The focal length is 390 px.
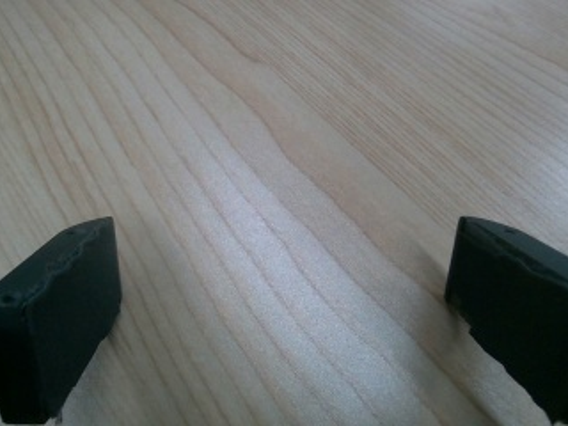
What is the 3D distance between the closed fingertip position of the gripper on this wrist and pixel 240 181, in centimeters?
2.0

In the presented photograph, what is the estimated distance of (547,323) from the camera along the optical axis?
0.222 ft

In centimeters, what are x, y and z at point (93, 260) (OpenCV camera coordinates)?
(-3.5, 0.9, 6.8)

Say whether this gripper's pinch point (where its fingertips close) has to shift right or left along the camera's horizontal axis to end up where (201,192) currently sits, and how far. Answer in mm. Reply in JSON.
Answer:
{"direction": "left", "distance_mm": 23}

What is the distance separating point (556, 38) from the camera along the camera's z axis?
0.155 metres

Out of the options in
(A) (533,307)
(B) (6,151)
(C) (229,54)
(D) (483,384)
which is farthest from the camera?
(C) (229,54)

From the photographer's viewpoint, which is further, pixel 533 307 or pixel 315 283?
pixel 315 283

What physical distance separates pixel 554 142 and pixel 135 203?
0.133m

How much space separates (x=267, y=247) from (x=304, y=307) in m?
0.019

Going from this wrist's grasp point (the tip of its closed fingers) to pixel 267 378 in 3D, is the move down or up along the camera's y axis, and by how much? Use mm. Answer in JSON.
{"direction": "down", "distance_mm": 32}

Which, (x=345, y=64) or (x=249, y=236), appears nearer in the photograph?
(x=249, y=236)

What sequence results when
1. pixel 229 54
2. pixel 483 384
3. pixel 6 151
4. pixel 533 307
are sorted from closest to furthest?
pixel 533 307 < pixel 483 384 < pixel 6 151 < pixel 229 54

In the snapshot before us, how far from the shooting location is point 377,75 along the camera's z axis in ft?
0.460

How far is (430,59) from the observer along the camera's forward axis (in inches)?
5.73

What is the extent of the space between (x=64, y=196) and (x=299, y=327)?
7.7 cm

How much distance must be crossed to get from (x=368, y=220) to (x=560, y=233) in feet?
0.176

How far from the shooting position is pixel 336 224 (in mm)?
111

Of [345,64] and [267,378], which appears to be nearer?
[267,378]

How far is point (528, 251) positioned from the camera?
74mm

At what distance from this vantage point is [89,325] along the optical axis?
0.065 metres

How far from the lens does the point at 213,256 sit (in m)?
0.103

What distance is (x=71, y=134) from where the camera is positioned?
0.119m

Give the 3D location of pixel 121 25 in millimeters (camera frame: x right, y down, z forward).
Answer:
(-63, -73, 145)

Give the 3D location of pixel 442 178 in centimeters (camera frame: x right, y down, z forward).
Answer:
(4.8, -1.0, 12.1)

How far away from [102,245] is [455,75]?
0.430ft

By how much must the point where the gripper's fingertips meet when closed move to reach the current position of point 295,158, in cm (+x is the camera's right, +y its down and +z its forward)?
(0.4, -2.3, 0.8)

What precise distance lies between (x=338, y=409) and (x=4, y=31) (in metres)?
0.174
